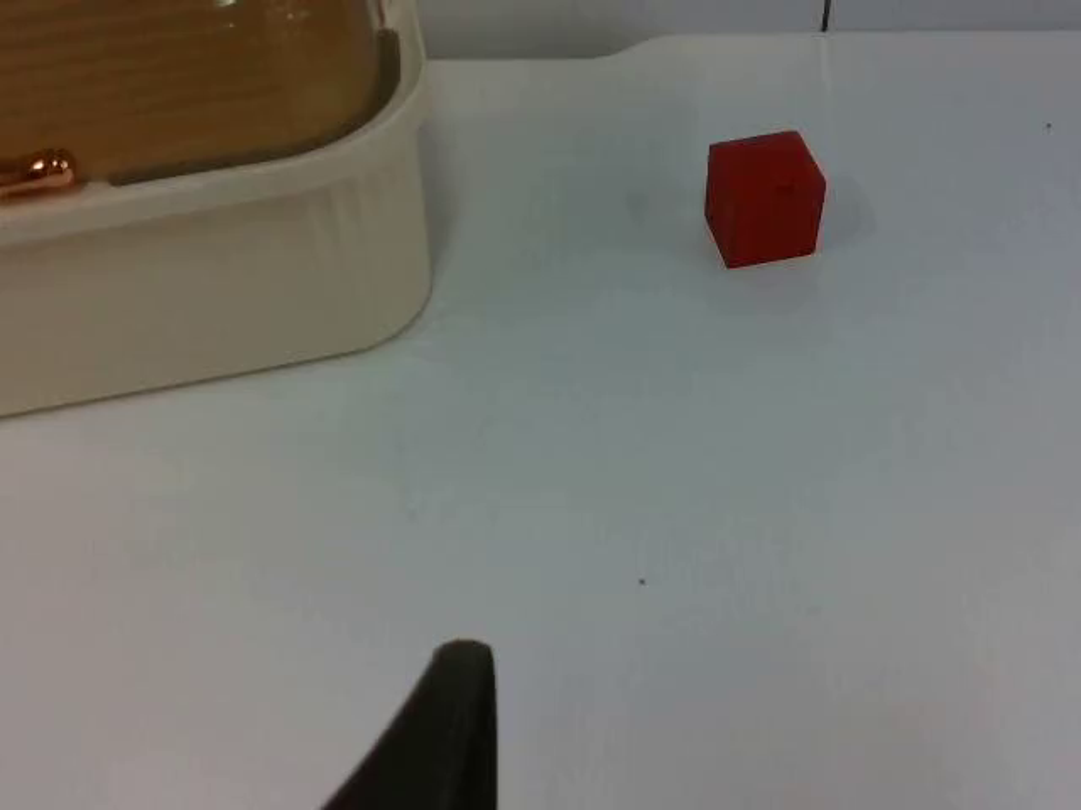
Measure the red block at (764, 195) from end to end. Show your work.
Physical span ≈ 6.7 cm
Edges: (754, 137), (776, 260)
Span in pixels = sqrt((776 - 754)^2 + (260 - 137)^2) = 125 px
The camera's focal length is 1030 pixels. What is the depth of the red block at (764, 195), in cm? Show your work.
Depth = focal length * physical span / span in pixels = 1030 * 6.7 / 125 = 55.2 cm
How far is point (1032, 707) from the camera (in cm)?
39.4
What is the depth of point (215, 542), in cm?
47.4
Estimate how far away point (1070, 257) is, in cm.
55.6
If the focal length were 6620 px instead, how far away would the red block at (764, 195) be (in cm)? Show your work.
Depth = focal length * physical span / span in pixels = 6620 * 6.7 / 125 = 354.8 cm
